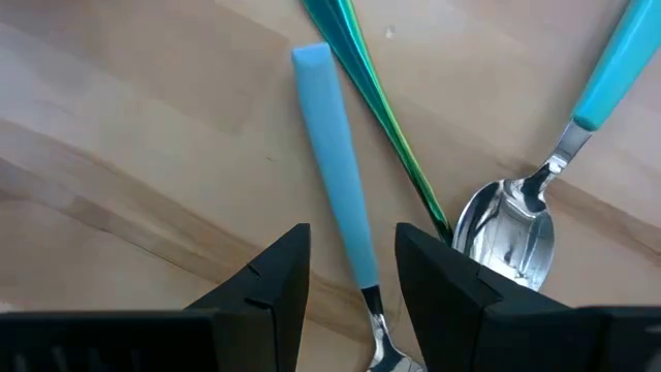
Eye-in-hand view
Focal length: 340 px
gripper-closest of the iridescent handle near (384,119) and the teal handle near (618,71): the iridescent handle
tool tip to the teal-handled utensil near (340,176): 2.8cm
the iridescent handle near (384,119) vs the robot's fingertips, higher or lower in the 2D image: higher
